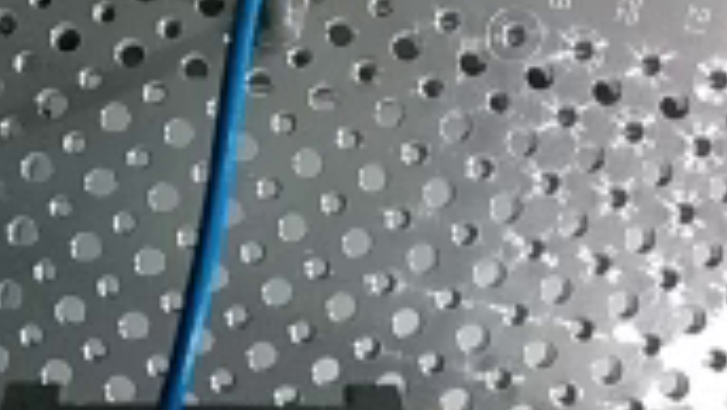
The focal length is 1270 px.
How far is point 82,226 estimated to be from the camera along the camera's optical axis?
377 millimetres

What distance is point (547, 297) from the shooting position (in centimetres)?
39.3

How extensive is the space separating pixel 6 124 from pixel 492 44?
0.147 m

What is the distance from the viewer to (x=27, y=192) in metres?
0.376

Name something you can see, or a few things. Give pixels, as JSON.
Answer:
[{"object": "blue cable", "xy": [230, 124]}]

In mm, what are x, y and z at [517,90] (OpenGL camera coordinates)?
(45, 33, -391)

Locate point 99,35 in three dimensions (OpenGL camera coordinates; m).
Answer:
(-0.079, 0.051, -0.379)

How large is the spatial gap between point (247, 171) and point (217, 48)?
0.124 ft

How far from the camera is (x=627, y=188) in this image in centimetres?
39.4

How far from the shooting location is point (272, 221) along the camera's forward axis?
38.2cm

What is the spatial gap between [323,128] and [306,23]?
0.032m

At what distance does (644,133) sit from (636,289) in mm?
46

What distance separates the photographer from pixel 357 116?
38.5cm

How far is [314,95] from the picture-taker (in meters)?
0.388

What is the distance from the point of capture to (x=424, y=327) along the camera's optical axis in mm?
387
